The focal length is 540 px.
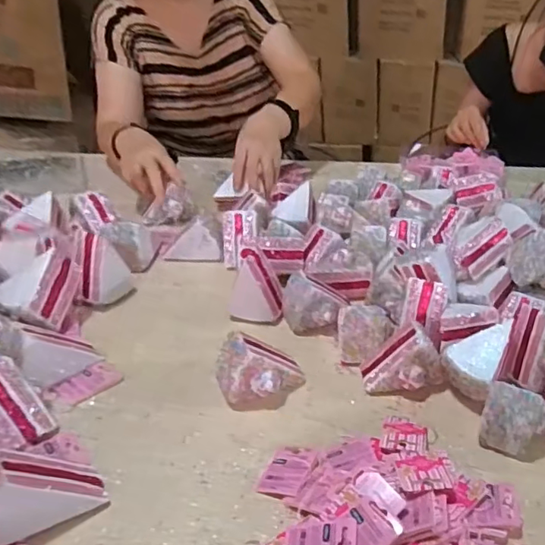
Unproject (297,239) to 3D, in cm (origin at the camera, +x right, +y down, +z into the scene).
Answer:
(4.4, -4.1, 83.0)

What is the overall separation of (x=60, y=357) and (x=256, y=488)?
27.6 cm

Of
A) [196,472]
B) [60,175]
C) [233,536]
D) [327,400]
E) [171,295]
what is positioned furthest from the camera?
[60,175]

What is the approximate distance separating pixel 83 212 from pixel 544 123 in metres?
1.132

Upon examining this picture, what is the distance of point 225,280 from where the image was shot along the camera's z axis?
32.74 inches

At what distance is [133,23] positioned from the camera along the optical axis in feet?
4.499

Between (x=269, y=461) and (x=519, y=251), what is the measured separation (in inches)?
15.89

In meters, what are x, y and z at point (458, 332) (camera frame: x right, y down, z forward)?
(0.212, 0.069, 0.586)

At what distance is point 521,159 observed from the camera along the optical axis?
4.803 feet

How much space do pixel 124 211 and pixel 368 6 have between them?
6.102 ft

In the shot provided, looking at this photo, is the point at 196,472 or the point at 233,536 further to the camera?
the point at 196,472

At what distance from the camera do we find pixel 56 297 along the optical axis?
731 mm

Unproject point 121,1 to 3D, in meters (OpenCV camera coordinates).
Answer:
(-0.288, -0.553, 1.390)

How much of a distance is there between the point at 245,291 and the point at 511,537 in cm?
44.2

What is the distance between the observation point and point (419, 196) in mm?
963

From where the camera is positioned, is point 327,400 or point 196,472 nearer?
point 196,472

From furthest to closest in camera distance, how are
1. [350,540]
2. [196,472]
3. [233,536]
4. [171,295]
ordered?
[171,295] > [196,472] > [233,536] > [350,540]

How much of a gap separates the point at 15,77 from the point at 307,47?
1.123 m

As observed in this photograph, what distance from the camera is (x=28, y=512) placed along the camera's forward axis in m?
0.476

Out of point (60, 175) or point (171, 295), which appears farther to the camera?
point (60, 175)

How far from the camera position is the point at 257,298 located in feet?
2.389

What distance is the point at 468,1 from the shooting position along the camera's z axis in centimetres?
250.4

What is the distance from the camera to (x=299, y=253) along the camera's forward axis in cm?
81.2
